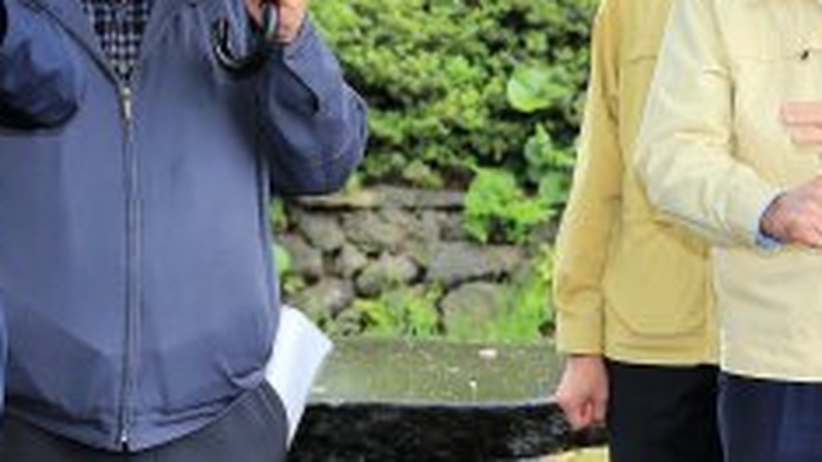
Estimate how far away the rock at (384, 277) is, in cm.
952.3
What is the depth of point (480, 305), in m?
9.586
